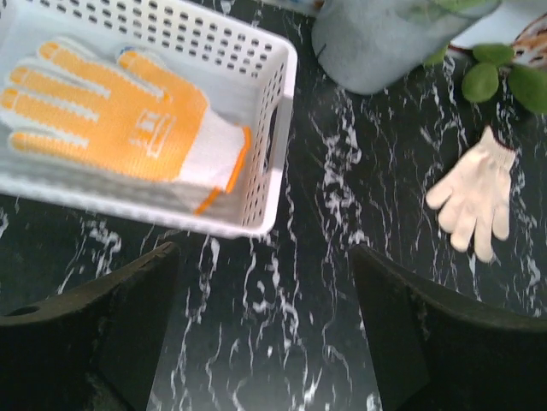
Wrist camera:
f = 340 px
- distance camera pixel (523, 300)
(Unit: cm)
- 49.2 centimeters
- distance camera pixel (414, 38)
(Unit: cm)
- 37.3 centimeters
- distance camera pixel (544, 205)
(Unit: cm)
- 55.5 centimeters
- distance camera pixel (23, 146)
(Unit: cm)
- 29.8 centimeters
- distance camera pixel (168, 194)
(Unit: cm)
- 34.1 centimeters
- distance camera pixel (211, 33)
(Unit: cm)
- 34.5 centimeters
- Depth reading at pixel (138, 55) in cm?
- 35.1 centimeters
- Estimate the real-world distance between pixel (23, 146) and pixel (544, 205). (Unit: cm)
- 73.4 centimeters
